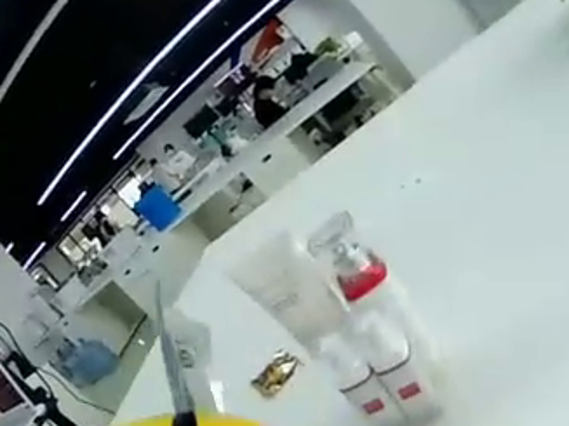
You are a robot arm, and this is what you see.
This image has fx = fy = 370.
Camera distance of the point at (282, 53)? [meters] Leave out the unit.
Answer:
5.15
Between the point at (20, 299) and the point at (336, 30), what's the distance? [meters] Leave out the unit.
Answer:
5.88
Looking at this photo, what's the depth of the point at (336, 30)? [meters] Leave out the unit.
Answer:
5.13
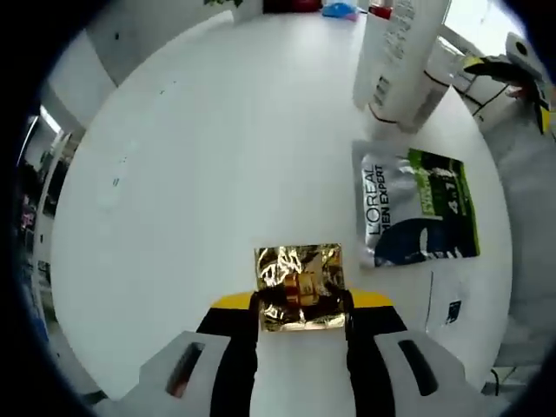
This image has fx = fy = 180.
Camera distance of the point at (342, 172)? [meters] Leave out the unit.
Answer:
0.16
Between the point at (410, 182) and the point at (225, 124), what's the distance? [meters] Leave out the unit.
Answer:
0.20
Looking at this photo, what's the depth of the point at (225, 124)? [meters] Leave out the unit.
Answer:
0.18
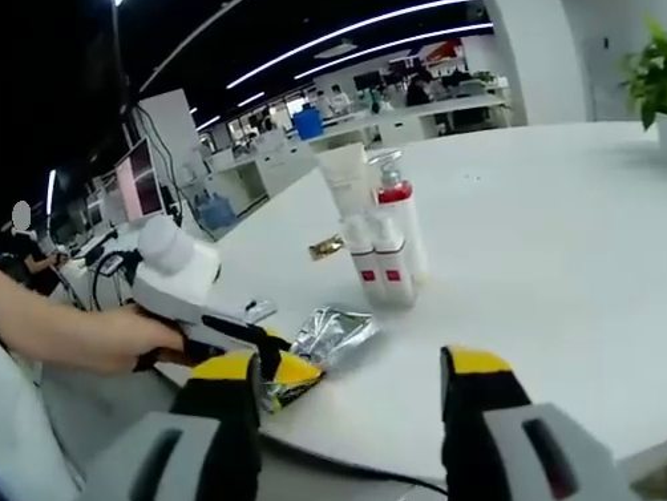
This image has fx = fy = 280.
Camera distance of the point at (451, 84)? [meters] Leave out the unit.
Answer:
3.14
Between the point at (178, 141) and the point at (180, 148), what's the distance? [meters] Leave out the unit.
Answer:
0.13
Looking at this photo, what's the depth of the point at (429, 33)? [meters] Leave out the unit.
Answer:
3.89
